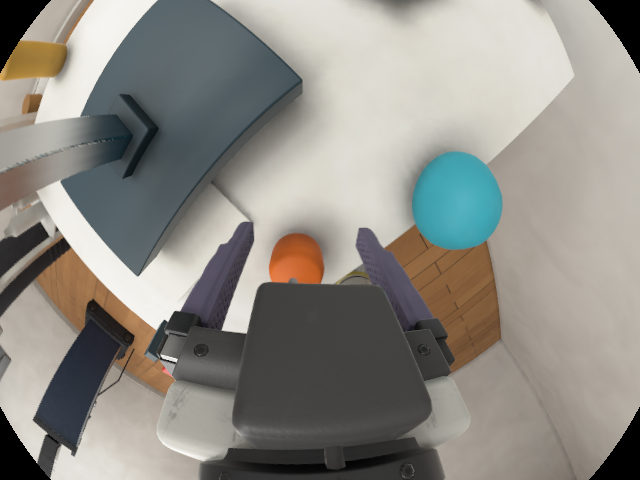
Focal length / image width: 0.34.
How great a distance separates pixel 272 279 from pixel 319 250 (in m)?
0.054

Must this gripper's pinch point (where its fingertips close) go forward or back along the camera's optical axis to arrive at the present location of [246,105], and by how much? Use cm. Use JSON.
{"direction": "back", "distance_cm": 5.1}

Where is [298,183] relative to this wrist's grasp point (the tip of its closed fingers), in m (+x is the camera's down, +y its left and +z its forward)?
(-0.050, 0.010, 0.035)

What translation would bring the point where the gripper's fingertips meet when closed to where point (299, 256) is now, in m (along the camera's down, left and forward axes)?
(0.019, 0.007, 0.018)

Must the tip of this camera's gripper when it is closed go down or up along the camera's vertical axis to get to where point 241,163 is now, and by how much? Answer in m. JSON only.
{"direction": "up", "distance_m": 0.068}

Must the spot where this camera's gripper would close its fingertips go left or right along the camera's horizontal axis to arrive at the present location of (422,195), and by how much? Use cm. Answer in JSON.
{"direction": "right", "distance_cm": 10.4}

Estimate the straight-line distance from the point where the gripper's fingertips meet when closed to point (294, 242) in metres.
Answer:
0.035

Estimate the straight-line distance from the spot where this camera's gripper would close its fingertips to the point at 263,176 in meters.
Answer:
0.076

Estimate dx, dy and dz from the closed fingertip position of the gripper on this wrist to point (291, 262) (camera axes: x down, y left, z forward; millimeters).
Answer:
(24, 14, 18)

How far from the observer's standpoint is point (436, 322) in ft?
0.259

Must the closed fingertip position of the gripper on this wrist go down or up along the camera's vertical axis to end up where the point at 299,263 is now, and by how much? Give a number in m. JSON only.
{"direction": "down", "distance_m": 0.025}

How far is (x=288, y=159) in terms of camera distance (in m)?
0.192

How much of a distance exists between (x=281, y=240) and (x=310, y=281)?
5.1cm

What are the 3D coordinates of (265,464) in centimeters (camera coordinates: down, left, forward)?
(4.0, 1.0, 2.3)

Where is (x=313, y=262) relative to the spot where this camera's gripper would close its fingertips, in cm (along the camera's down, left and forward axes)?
(2.4, -0.5, 2.2)

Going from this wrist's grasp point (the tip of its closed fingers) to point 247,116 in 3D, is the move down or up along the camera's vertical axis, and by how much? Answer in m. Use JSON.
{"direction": "up", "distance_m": 0.076}

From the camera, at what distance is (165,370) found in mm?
164

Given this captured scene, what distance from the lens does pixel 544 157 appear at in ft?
1.306

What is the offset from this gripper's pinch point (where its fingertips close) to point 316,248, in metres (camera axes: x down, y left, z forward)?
(0.013, -0.008, 0.040)

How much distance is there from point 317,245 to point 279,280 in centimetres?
5.3
